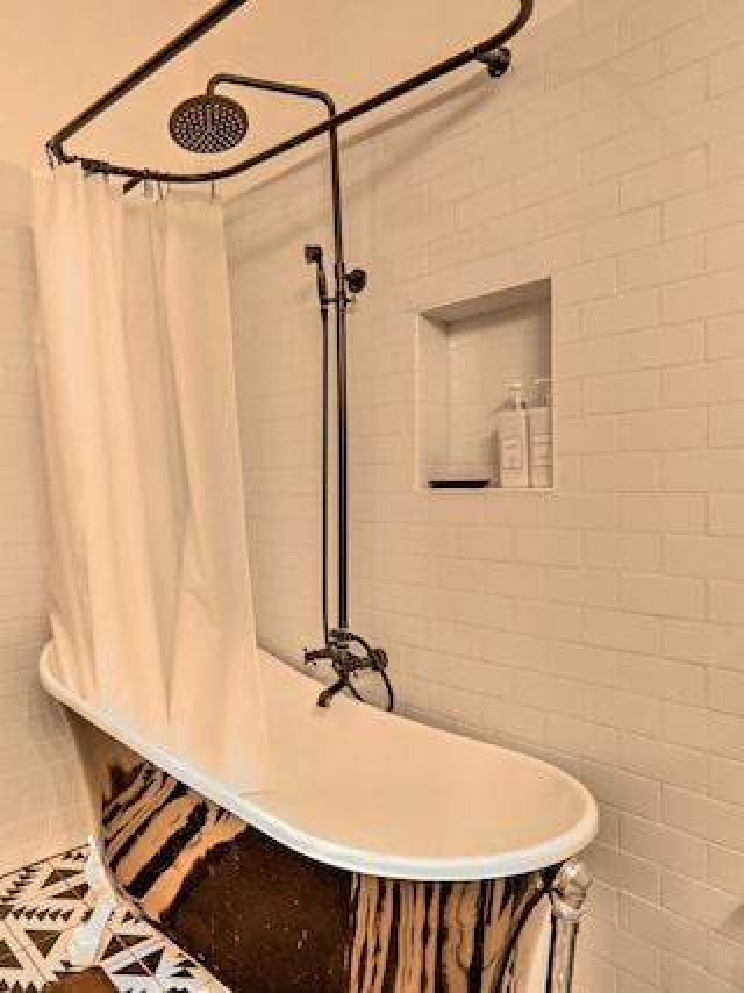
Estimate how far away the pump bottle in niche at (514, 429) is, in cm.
171.3
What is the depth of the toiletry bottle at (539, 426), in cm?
167.5
